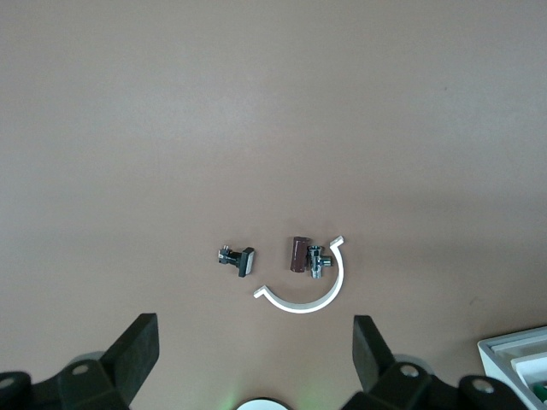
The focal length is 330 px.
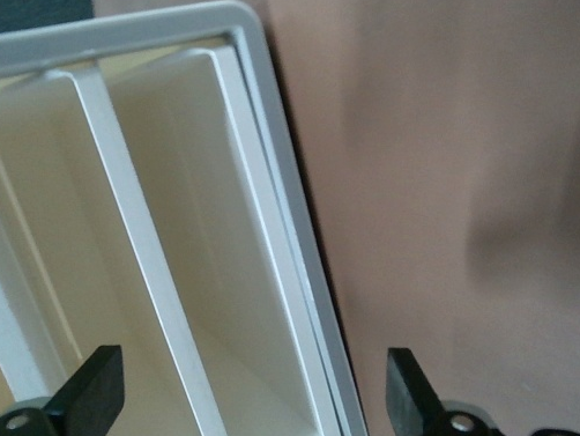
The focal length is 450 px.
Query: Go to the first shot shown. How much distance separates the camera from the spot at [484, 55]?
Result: 20.9 inches.
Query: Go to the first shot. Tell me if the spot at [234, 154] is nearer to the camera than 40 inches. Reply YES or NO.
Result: YES.
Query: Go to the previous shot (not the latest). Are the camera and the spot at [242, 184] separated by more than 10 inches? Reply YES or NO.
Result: YES.
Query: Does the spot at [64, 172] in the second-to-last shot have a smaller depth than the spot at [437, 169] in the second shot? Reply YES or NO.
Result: NO.
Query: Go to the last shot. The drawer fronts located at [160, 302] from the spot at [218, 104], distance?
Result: 4.1 inches.
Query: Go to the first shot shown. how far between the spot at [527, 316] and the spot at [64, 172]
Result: 36.1 inches.
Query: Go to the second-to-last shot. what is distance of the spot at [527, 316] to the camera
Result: 23.7 inches.
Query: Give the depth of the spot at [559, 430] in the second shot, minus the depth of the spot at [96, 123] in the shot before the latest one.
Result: -20.3 inches.
